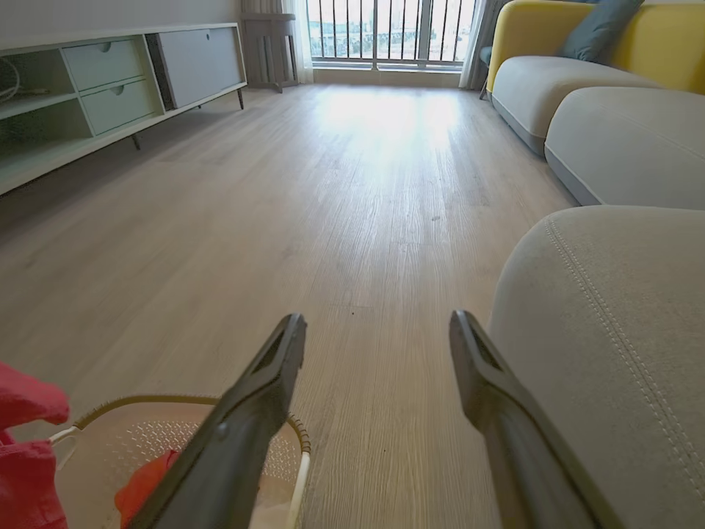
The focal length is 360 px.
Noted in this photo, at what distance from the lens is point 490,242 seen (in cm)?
106.3

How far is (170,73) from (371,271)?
1.47m

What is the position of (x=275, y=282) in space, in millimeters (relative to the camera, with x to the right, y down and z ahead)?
(-193, 47, 935)

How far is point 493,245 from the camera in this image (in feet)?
3.42

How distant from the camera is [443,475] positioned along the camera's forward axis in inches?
20.87

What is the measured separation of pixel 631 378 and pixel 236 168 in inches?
63.40

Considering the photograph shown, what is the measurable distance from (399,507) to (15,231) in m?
1.43

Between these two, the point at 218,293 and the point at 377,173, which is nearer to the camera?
the point at 218,293

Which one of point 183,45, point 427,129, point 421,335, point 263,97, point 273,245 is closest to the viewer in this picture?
point 421,335

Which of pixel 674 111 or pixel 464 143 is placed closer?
pixel 674 111

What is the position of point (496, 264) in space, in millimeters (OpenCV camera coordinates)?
(392, 0, 968)

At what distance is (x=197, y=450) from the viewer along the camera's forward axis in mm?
70

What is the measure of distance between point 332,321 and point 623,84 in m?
1.50

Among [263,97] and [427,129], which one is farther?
[263,97]

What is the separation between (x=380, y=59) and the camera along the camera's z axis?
352.7cm

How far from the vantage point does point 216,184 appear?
58.03 inches

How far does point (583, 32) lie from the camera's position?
203.8cm

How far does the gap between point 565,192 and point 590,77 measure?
56.7 cm

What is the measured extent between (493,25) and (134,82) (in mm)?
2846

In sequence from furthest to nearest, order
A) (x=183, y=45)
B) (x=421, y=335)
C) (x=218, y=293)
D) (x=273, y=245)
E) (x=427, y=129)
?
(x=427, y=129) → (x=183, y=45) → (x=273, y=245) → (x=218, y=293) → (x=421, y=335)

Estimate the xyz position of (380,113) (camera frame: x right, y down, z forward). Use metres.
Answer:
(0.193, -1.017, 2.448)

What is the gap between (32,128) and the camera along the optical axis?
1380mm

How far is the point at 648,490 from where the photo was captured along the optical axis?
8.42 inches
